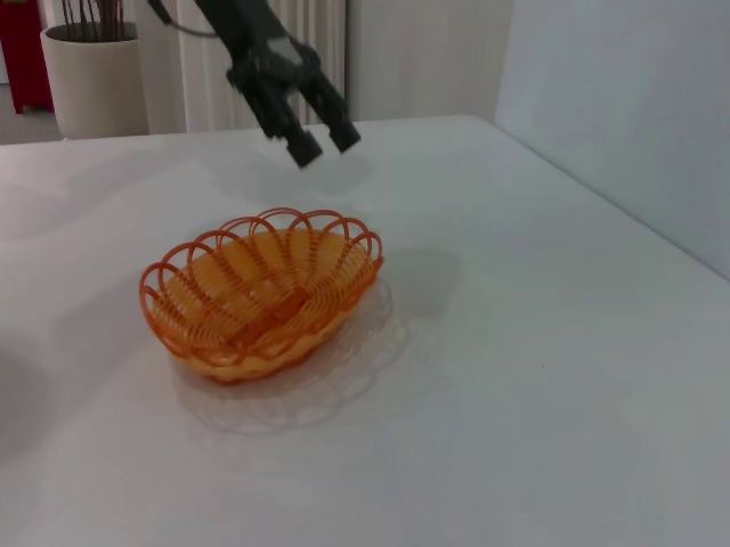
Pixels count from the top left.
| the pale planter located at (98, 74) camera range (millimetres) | 1856 |
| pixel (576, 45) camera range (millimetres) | 683 |
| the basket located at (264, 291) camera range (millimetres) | 477 |
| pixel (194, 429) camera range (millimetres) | 368 |
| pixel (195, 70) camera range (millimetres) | 1814 |
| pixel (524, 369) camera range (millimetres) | 424 |
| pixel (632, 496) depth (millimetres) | 341 |
